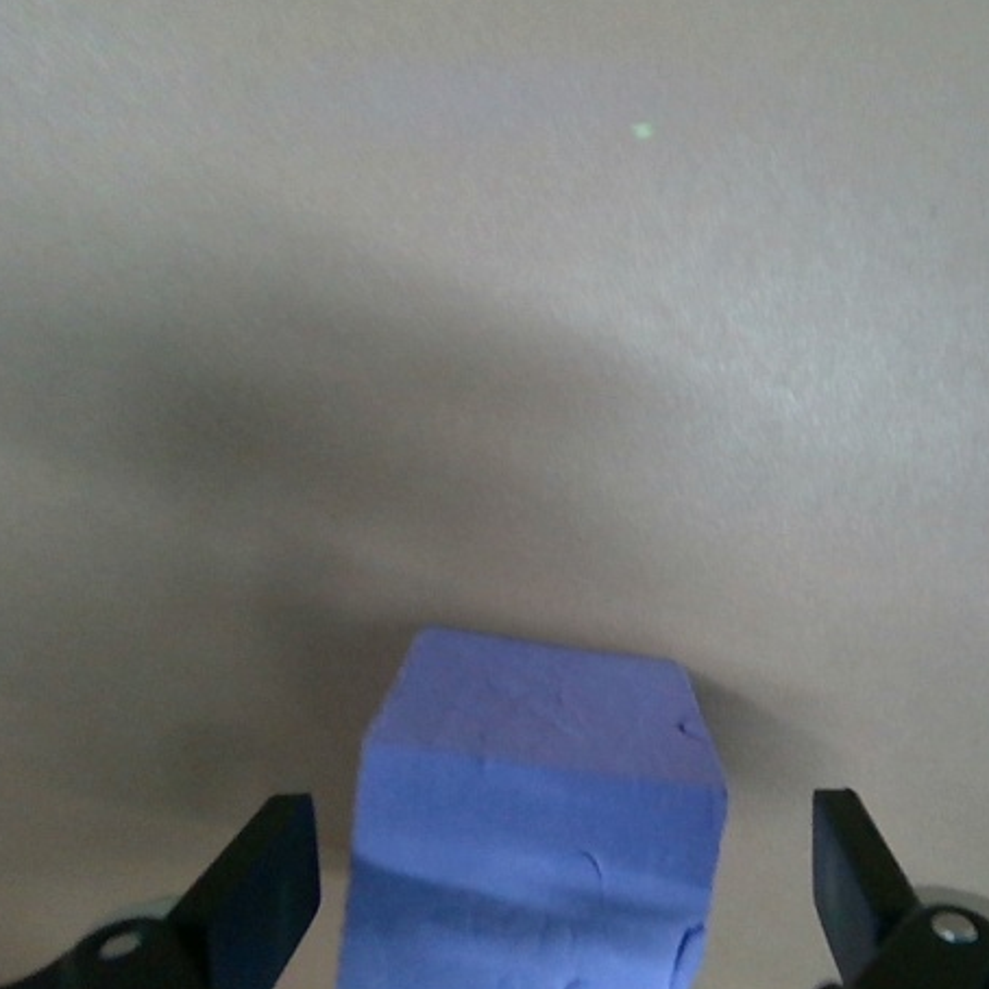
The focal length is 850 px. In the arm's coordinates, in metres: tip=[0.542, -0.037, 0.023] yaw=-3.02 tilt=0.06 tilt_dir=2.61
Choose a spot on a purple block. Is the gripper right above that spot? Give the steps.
Purple block: at (541, 809)
Spot straight below the gripper: (565, 802)
Error right in the image ≈ -0.003 m
Error up in the image ≈ 0.015 m
Image right, in the arm's axes = (cos(yaw), sin(yaw)) = (cos(-3.02), sin(-3.02)) = (-0.993, -0.121)
Image up, in the arm's axes = (-sin(yaw), cos(yaw)) = (0.121, -0.993)
Move = error right · image right + error up · image up = -0.003 · (-0.993, -0.121) + 0.015 · (0.121, -0.993) = (0.005, -0.015) m
Target = tip + move = (0.542, -0.037) + (0.005, -0.015) = (0.547, -0.052) m
Distance to move = √(0.005² + (-0.015)²) = 0.016 m
Lined up (within 0.02 m)? 0.016 < 0.02, so yes
